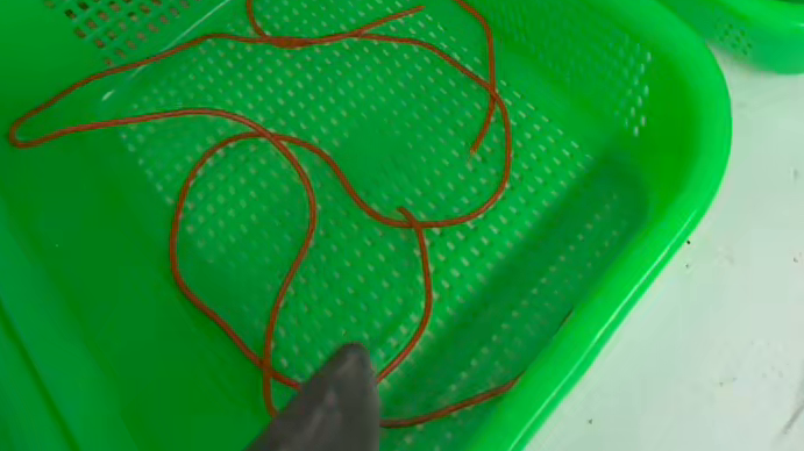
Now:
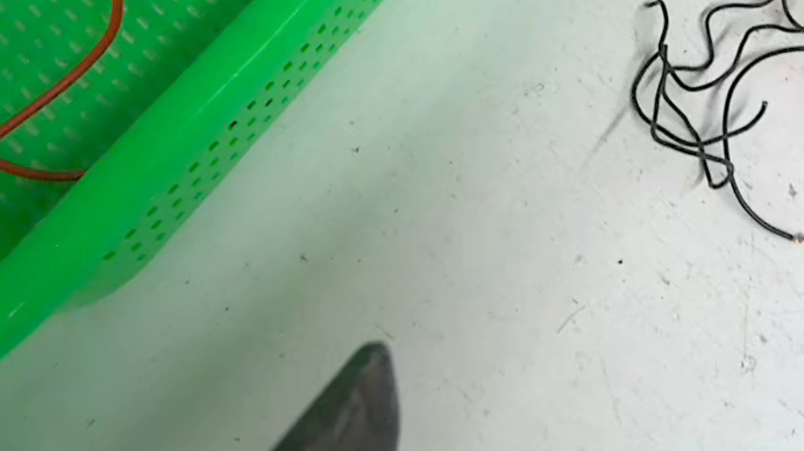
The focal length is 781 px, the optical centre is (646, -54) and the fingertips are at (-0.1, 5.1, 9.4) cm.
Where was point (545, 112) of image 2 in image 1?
[735, 402]
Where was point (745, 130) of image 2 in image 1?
out of view
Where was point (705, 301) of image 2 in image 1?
out of view
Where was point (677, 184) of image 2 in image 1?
out of view
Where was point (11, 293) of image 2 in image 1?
out of view
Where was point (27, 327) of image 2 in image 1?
out of view
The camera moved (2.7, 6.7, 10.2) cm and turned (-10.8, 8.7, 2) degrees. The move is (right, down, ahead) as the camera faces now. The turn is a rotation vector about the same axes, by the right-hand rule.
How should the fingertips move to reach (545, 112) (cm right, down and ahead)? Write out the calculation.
Match in image 1: (735, 402)
Lens distortion: small, but non-square pixels can throw off triangulation
Depth ≈ 28.9 cm
Right of the camera ≈ -3.8 cm
Down from the camera ≈ 5.8 cm
From the fingertips = (right, down, depth) - fingertips = (-3.8, 5.8, 28.9) - (-0.1, 5.1, 9.4) = (-3.7, 0.7, 19.5) cm
Between the fingers? no
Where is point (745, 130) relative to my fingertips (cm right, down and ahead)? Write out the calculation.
Match in image 1: out of view, so can't triangulate
Depth ≈ 27.9 cm
Right of the camera ≈ 3.5 cm
Down from the camera ≈ 6.2 cm
From the fingertips = (right, down, depth) - fingertips = (3.5, 6.2, 27.9) - (-0.1, 5.1, 9.4) = (3.6, 1.1, 18.5) cm
Between the fingers? no
